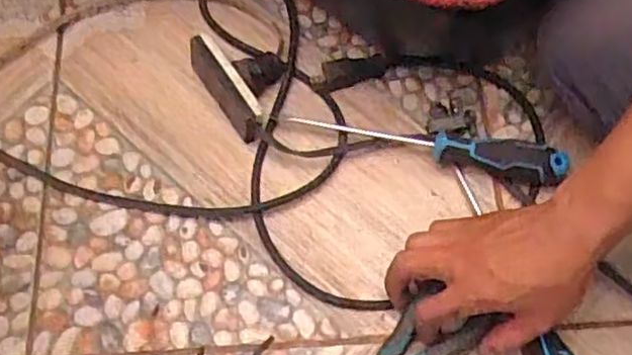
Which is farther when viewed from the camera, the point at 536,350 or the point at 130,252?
the point at 130,252

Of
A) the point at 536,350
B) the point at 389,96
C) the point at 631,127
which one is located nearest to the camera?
the point at 631,127

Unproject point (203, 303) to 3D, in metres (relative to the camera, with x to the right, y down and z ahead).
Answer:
(-0.094, 0.106, 0.583)

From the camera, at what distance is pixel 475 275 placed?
51.3 cm

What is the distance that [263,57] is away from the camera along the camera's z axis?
671mm

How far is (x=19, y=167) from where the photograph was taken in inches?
25.07

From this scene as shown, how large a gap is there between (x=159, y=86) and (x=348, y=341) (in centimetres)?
30.5

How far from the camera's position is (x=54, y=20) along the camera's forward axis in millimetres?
694

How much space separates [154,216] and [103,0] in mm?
243

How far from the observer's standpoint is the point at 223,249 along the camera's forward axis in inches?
23.65

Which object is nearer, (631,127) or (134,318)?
(631,127)

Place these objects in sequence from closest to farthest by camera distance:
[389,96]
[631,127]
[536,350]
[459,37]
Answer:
[631,127] → [536,350] → [459,37] → [389,96]

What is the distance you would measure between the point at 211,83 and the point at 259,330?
0.755ft

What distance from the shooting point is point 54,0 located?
0.70 meters

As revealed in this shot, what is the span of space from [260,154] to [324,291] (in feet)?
0.44

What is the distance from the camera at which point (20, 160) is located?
25.18 inches

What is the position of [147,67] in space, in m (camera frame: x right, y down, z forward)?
(-0.166, -0.109, 0.686)

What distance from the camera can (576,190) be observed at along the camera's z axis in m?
0.49

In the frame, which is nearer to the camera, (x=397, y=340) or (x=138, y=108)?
(x=397, y=340)

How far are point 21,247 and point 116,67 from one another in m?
0.19

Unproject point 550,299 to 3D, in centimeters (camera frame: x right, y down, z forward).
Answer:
(16.4, 8.6, 49.0)

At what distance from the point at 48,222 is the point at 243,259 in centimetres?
17.9

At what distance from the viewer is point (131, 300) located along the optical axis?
58.5cm
